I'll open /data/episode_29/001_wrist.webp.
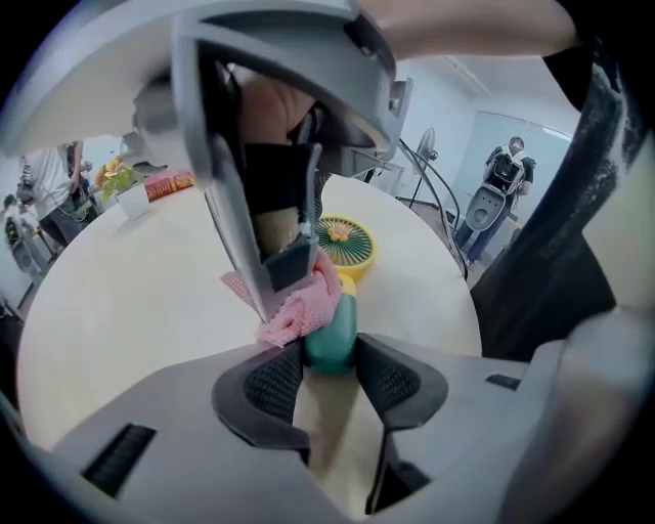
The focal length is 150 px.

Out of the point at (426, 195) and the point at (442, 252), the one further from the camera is the point at (426, 195).
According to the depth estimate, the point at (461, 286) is 0.174 m from the camera.
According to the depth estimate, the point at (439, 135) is 1.982 m from the camera.
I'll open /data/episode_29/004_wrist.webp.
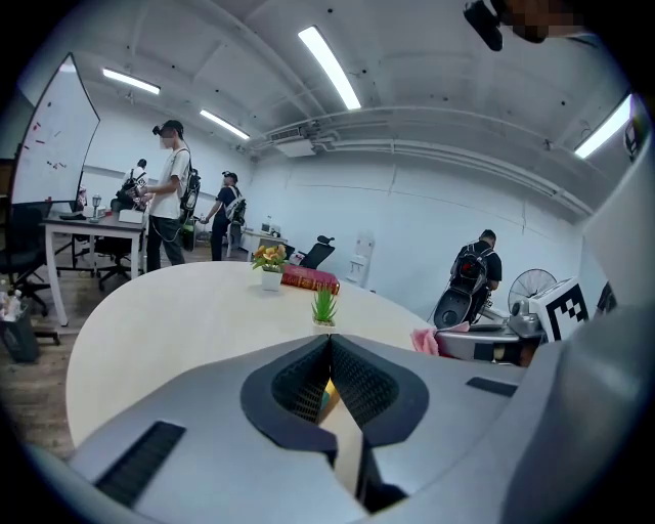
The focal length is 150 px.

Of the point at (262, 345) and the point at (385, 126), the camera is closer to the point at (262, 345).
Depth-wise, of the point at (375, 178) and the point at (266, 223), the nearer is the point at (375, 178).
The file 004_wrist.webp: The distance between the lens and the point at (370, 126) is 2.311 m.
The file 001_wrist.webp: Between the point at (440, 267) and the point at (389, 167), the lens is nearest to the point at (440, 267).
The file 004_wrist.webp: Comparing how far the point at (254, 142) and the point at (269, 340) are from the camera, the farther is the point at (254, 142).
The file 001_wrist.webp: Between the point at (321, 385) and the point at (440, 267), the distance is 0.214 m.
